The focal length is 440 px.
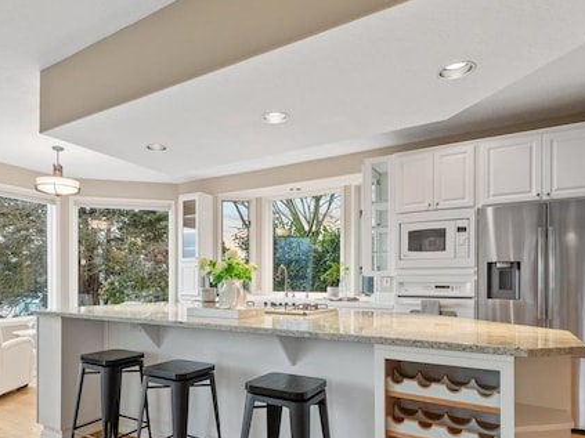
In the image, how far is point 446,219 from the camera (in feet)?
13.3

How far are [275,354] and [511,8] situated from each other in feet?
6.33

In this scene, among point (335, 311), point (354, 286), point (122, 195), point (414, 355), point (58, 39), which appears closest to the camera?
point (414, 355)

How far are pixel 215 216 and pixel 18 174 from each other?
2.64m

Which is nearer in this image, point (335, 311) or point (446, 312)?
point (335, 311)

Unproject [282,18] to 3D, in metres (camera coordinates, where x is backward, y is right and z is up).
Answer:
(-1.90, -0.05, 0.84)

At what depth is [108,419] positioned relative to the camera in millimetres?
2456

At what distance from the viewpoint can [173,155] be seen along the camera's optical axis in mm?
3386

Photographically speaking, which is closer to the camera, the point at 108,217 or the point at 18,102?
the point at 18,102

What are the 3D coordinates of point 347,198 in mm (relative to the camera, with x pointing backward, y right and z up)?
(-5338, 635, 237)

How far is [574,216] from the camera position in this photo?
11.6 ft

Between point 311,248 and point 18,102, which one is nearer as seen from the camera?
point 18,102

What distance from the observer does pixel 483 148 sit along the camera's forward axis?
3974 millimetres

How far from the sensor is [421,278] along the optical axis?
4100 mm

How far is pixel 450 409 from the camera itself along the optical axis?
2070 millimetres

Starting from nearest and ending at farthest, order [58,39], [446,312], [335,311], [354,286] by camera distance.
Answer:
[58,39]
[335,311]
[446,312]
[354,286]

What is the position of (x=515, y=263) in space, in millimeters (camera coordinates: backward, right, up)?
(-3722, 1761, -366)

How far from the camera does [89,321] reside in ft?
10.2

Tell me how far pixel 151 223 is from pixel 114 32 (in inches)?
168

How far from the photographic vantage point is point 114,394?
254 cm

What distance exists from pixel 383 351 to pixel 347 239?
11.0 ft

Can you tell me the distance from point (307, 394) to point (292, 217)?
13.0 ft

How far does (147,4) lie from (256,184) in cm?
351
